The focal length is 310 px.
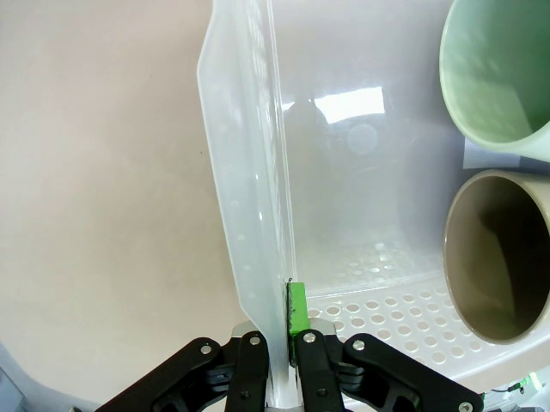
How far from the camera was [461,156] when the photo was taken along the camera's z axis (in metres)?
0.20

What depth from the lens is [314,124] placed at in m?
0.19

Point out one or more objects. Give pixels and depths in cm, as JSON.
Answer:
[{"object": "tan cup", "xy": [503, 257], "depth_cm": 18.3}, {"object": "thin basket wall", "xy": [250, 190], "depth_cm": 8.3}, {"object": "green cup", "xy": [498, 69], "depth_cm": 15.9}]

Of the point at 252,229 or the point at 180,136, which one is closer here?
the point at 252,229

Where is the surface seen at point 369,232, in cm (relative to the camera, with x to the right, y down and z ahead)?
(7.6, 1.5, 22.5)

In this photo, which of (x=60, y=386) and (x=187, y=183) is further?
(x=60, y=386)

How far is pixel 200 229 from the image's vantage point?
0.23m

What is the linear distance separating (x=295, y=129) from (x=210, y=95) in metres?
0.13

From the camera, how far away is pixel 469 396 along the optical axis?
0.07 m

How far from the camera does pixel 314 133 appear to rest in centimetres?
19.5

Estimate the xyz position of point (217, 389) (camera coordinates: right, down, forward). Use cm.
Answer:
(-1.8, 6.4, 9.9)

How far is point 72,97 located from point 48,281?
0.580 feet

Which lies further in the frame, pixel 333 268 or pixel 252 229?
pixel 333 268

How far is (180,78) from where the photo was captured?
0.18m

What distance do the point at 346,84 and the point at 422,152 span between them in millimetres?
73

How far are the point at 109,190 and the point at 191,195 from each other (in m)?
0.07

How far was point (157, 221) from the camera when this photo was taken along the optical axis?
0.732 feet

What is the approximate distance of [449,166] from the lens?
20.5 cm
